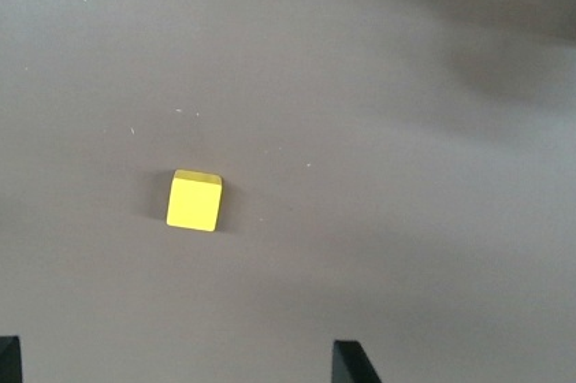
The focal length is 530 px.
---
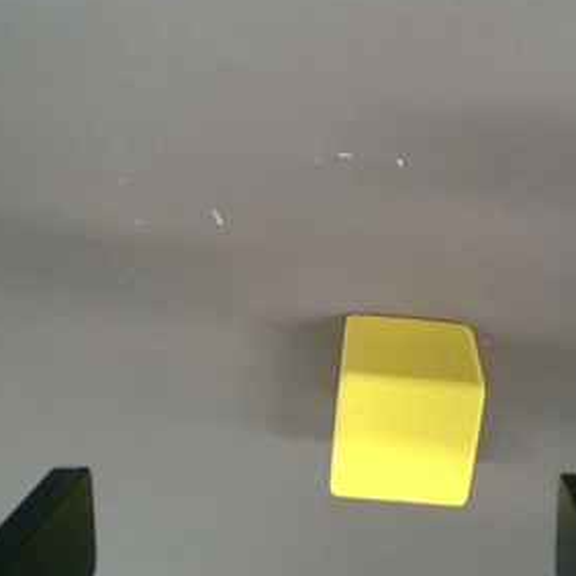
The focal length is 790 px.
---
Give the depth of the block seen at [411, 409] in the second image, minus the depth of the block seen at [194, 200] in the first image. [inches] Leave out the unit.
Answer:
-10.3
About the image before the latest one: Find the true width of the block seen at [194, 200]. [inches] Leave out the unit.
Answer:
2.0
